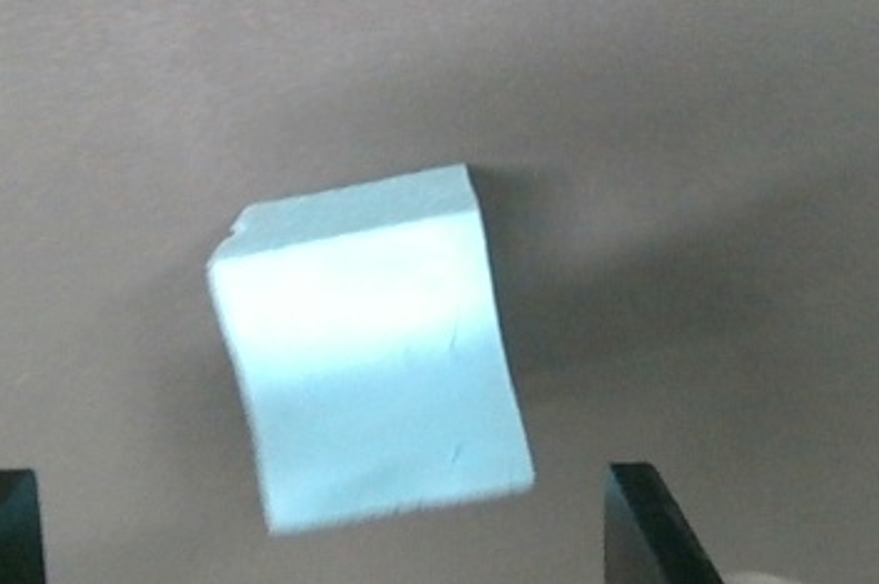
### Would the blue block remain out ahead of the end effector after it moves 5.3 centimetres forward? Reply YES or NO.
NO.

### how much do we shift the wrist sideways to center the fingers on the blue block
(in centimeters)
0.4 centimetres right.

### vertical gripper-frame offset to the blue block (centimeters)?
3.1 centimetres up.

